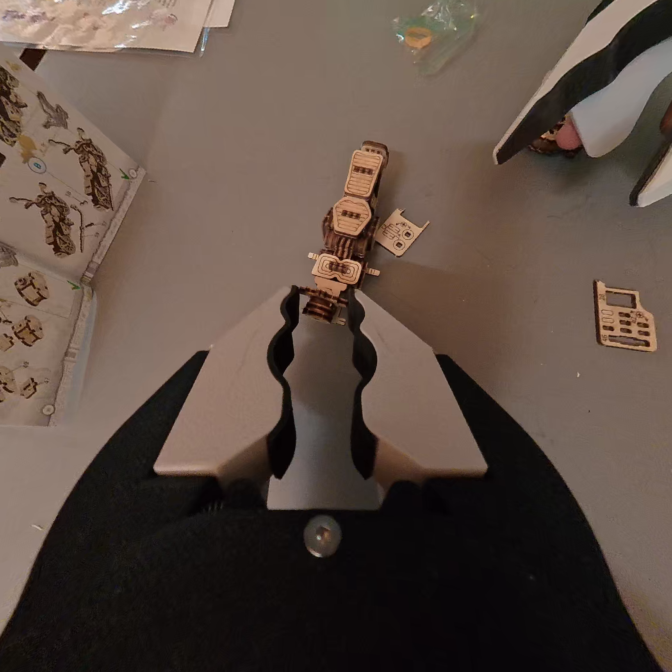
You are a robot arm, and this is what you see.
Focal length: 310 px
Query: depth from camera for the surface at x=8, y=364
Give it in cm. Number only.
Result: 14.9
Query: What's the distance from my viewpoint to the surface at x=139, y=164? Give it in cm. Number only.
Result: 21.4
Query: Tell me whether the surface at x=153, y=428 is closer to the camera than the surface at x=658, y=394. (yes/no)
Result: Yes
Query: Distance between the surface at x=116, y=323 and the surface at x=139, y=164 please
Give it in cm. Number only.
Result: 11.7
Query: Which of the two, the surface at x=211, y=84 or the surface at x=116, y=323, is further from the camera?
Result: surface at x=211, y=84
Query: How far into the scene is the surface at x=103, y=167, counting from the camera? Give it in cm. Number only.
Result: 18.8
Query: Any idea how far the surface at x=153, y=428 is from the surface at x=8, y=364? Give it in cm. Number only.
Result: 14.0
